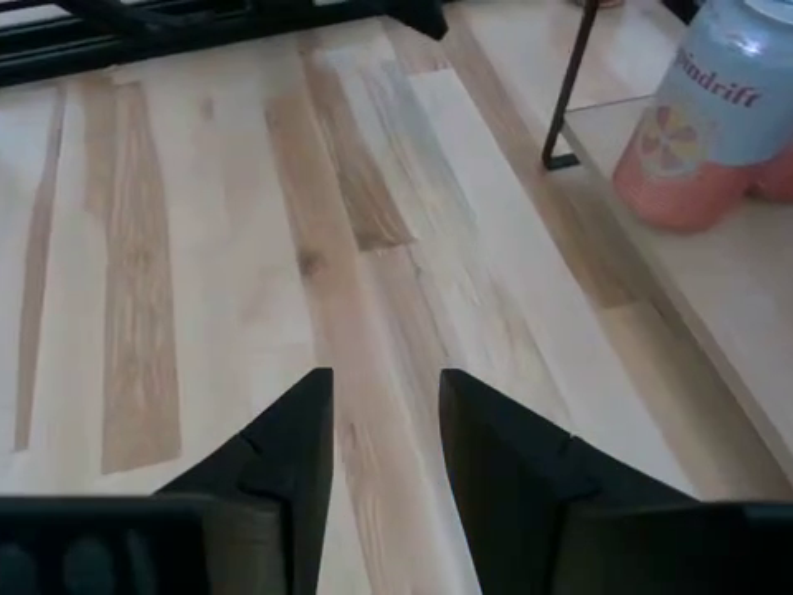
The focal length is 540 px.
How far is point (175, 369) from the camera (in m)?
0.338
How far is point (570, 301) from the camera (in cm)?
34.4
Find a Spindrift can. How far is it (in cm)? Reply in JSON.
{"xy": [767, 50], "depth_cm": 22.1}
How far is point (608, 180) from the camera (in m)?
0.336
